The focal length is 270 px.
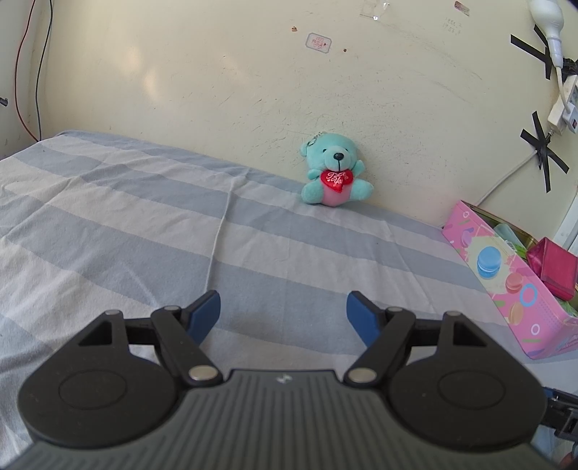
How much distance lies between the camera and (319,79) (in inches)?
13.36

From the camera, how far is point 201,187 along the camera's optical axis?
0.997ft

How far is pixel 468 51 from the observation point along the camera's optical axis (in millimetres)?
279

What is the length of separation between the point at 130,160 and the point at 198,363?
0.34 metres

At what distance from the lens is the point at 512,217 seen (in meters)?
0.43

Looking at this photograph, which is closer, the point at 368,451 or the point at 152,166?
the point at 368,451

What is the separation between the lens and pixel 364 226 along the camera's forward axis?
34.1 centimetres

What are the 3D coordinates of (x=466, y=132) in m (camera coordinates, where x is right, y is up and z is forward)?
(0.313, 0.170, 0.357)

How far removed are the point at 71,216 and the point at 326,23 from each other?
39.1 cm

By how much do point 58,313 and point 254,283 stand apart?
14.5cm

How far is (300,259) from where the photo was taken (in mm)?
243

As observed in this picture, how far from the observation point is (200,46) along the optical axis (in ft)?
1.03

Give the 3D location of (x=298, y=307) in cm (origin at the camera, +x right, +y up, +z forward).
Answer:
(1.2, -5.4, 19.3)

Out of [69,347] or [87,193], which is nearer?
[69,347]

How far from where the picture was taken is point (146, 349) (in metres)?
0.12

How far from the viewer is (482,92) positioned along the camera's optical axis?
31.3cm

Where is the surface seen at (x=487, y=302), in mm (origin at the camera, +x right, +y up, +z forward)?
(266, -90, 267)

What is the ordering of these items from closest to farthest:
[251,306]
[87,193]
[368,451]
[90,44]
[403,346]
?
[368,451] < [403,346] < [251,306] < [87,193] < [90,44]

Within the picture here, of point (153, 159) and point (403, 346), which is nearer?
point (403, 346)

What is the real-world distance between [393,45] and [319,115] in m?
0.16

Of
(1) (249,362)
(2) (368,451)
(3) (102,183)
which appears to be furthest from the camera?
(3) (102,183)

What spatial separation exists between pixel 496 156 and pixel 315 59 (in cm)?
37.0

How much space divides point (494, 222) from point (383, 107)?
338 millimetres
